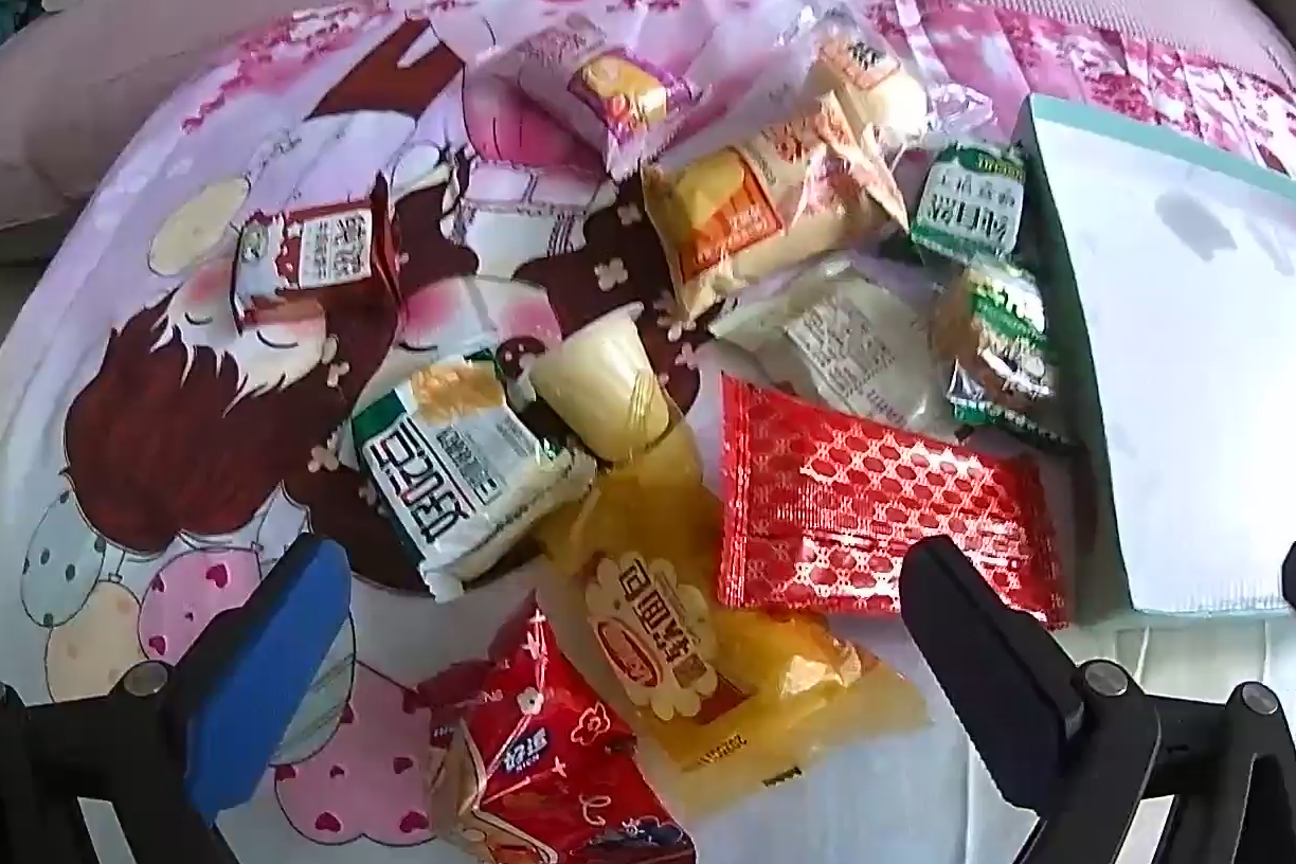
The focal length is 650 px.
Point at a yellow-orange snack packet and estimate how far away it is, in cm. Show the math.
Pixel: (809, 187)
Endpoints: (742, 142), (795, 262)
Apparent size = sqrt((795 - 742)**2 + (262 - 142)**2) = 131 px
Real size ~ 4.5 cm
Distance = focal length * real size / apparent size = 650 * 4.5 / 131 = 22.3 cm
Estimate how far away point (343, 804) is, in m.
0.145
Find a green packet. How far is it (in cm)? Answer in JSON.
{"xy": [462, 474], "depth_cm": 17.6}
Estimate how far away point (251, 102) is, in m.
0.330
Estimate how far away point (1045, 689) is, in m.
0.060
